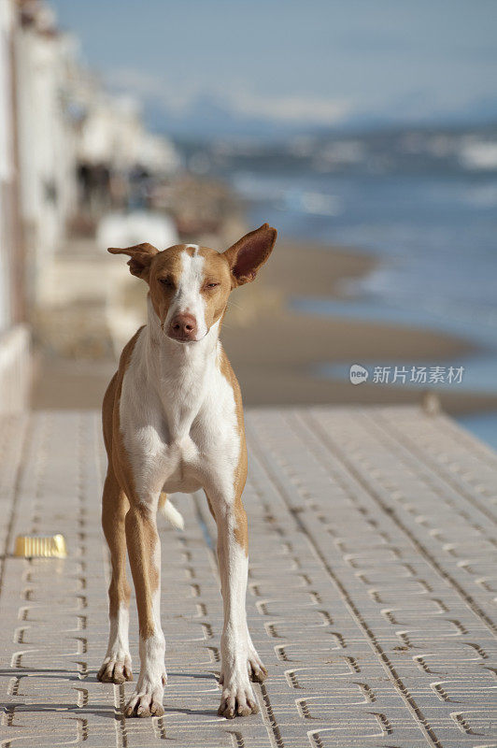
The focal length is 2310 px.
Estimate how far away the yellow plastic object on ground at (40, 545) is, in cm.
1158.6
